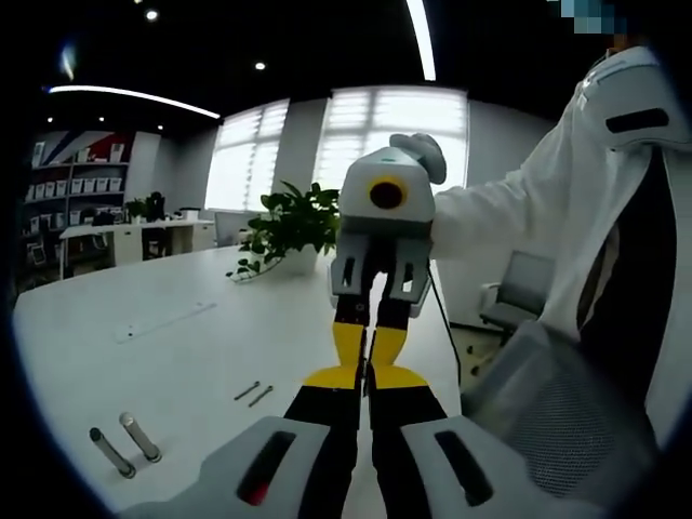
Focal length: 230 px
Estimate, in the real 3D scene, the distance from the surface at (x=363, y=330) to the surface at (x=325, y=129). Round it. about 310 cm
Which is further off, the surface at (x=325, y=129) or the surface at (x=478, y=290)? the surface at (x=325, y=129)
From where the camera stands, is the surface at (x=363, y=330) or the surface at (x=549, y=311) closer? the surface at (x=363, y=330)
How far do you reckon the surface at (x=478, y=290) is from the surface at (x=473, y=376)? Round it. about 106 cm
